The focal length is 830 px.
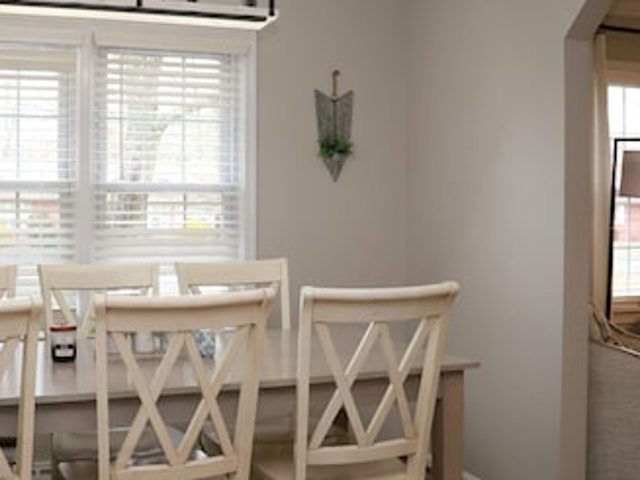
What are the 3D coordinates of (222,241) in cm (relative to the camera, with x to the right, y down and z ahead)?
(-52, 1, 436)

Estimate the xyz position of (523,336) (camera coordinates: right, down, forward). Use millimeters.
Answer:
(898, 428, 3814)

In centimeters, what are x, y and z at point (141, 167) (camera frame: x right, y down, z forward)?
(-91, -37, 418)

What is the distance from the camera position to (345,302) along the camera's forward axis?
2.46 m

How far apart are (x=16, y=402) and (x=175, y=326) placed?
519mm

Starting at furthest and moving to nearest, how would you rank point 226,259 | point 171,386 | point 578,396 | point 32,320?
point 226,259 → point 578,396 → point 171,386 → point 32,320

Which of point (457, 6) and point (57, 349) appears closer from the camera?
point (57, 349)

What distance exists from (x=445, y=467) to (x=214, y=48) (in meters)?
2.44

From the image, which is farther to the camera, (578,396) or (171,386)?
(578,396)

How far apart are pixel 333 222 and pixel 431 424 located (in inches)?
74.3

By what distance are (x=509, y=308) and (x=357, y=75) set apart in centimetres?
156

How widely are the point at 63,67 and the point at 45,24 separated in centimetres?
22

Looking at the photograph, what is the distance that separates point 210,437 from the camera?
3.23 metres

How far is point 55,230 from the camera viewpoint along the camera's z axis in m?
4.00

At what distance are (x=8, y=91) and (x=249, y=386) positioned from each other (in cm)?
230

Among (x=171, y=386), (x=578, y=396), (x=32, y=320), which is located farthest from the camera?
(x=578, y=396)

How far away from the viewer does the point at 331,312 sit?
2.46 meters

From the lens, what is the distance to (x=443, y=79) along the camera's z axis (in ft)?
14.4

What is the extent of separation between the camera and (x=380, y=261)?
469cm

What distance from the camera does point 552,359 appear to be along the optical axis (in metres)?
3.63

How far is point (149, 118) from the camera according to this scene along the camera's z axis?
4.18m

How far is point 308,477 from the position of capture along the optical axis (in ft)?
8.79

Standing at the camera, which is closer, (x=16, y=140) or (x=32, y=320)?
(x=32, y=320)
